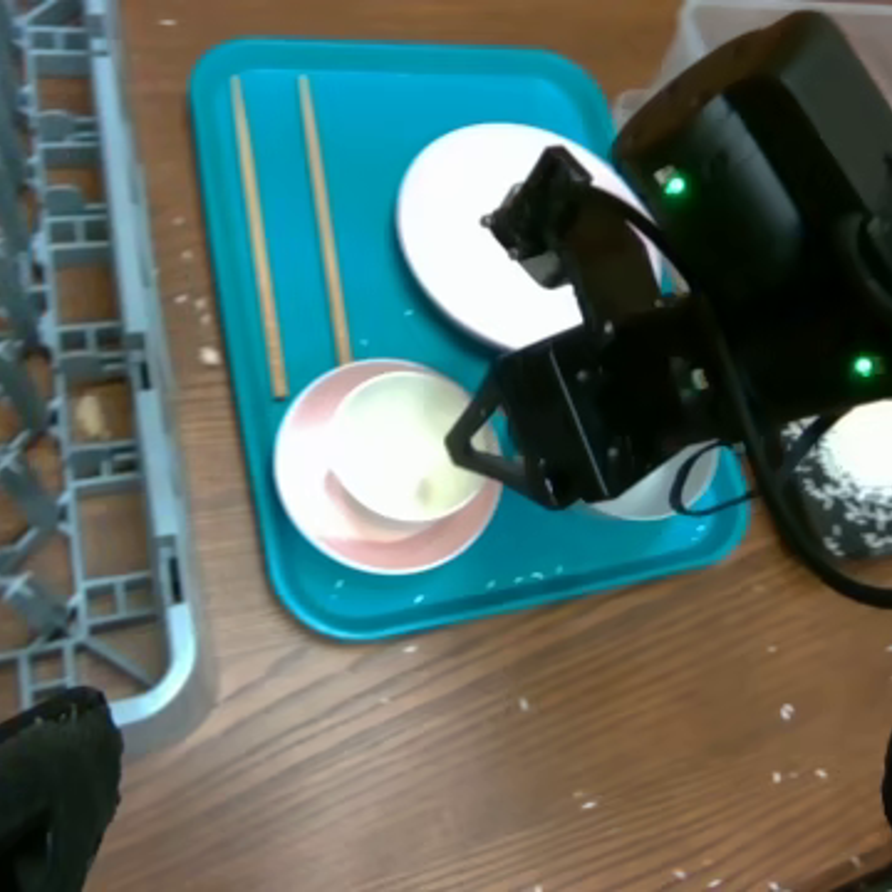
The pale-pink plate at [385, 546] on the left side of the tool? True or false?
true
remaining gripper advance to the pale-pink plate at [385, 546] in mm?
277
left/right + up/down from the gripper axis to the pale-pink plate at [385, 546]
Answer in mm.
left by 61, down by 154
